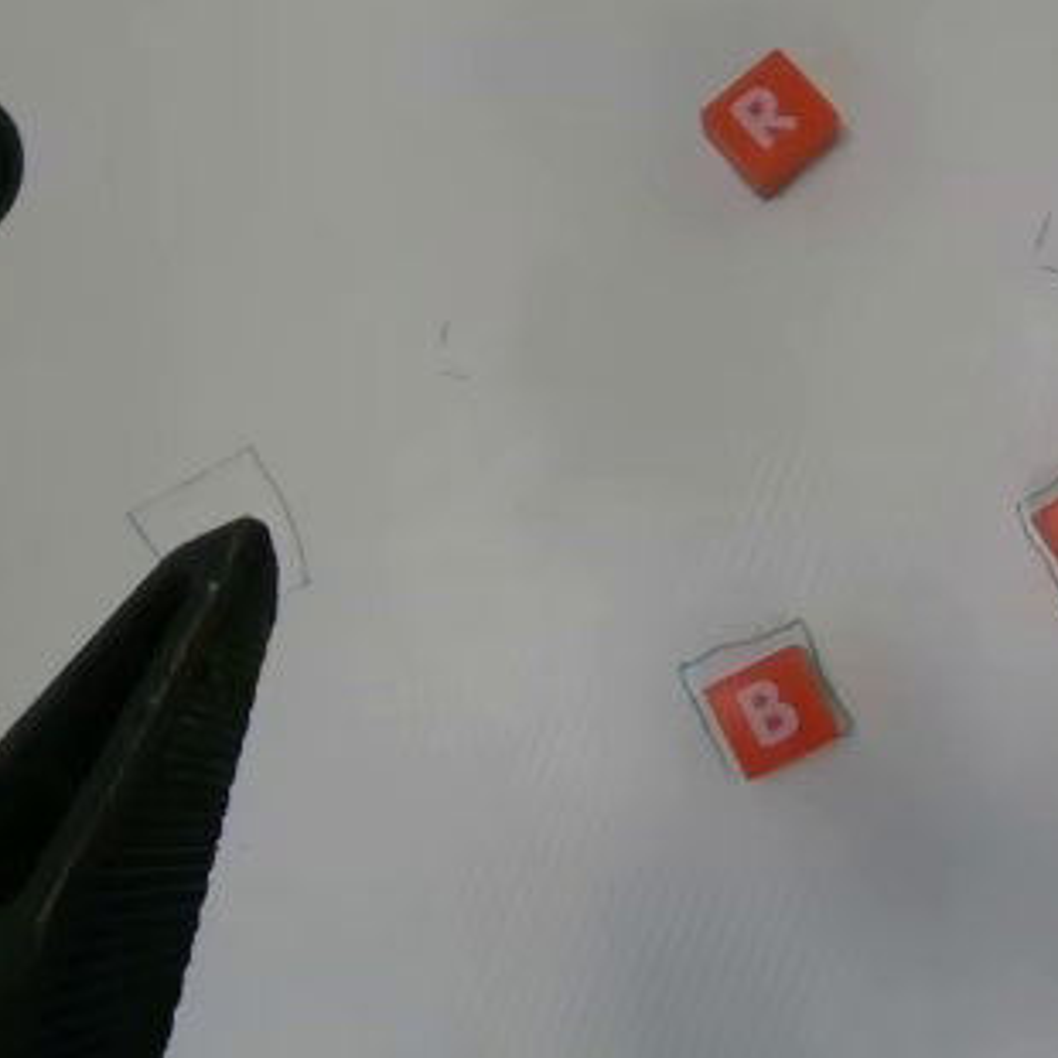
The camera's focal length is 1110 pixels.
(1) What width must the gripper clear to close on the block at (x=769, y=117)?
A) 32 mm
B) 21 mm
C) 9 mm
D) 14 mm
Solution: A
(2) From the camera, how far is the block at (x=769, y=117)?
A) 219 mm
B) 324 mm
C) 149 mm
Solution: B
